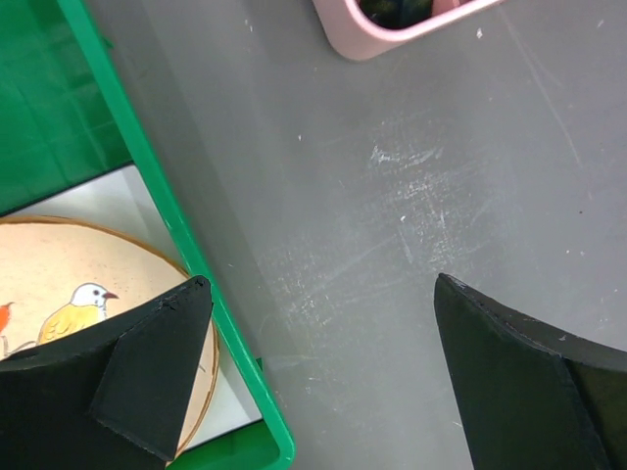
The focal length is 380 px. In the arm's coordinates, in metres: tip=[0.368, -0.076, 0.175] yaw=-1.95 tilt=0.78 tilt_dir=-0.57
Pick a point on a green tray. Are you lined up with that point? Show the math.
Green tray: at (71, 127)
Going straight down, the gripper lands at: (287, 238)
Error right in the image: about -0.149 m
Error up in the image: about 0.083 m
Image right, in the arm's axes = (cos(yaw), sin(yaw)) = (cos(-1.95), sin(-1.95)) = (-0.370, -0.929)
Image up, in the arm's axes = (-sin(yaw), cos(yaw)) = (0.929, -0.370)
Move = error right * image right + error up * image up = -0.149 * (-0.370, -0.929) + 0.083 * (0.929, -0.370) = (0.132, 0.108) m
Target = tip + move = (0.368, -0.076) + (0.132, 0.108) = (0.500, 0.032) m
Length of the move = sqrt(0.132^2 + 0.108^2) = 0.171 m
Lined up (within 0.02 m)? 0.171 >= 0.02, so no
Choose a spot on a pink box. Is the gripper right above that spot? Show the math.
Pink box: at (354, 34)
Going straight down, the gripper lands at: (287, 238)
Error right in the image: about 0.036 m
Error up in the image: about 0.131 m
Image right, in the arm's axes = (cos(yaw), sin(yaw)) = (cos(-1.95), sin(-1.95)) = (-0.370, -0.929)
Image up, in the arm's axes = (-sin(yaw), cos(yaw)) = (0.929, -0.370)
Move = error right * image right + error up * image up = 0.036 * (-0.370, -0.929) + 0.131 * (0.929, -0.370) = (0.108, -0.082) m
Target = tip + move = (0.368, -0.076) + (0.108, -0.082) = (0.476, -0.158) m
Length of the move = sqrt(0.108^2 + (-0.082)^2) = 0.136 m
Lined up (within 0.02 m)? 0.136 >= 0.02, so no
